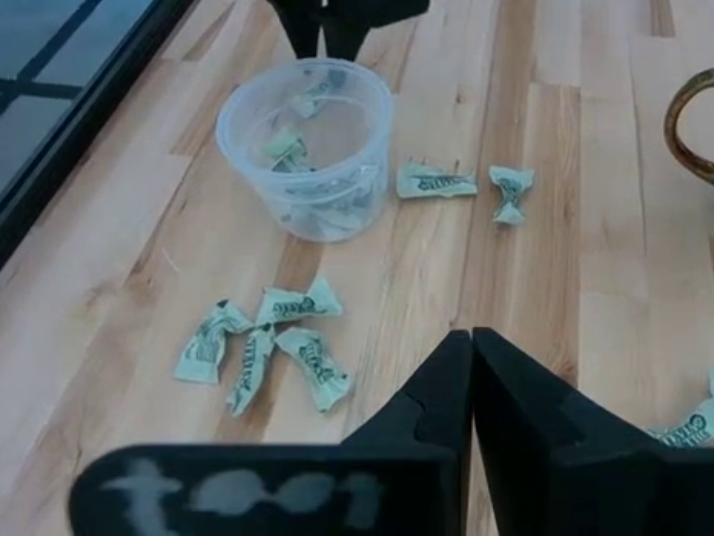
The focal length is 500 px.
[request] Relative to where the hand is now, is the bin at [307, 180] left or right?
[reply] left
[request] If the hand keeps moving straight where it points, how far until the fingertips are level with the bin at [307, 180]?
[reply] about 7.1 in
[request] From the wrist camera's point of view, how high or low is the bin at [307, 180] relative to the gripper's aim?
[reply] up: 0.2 in
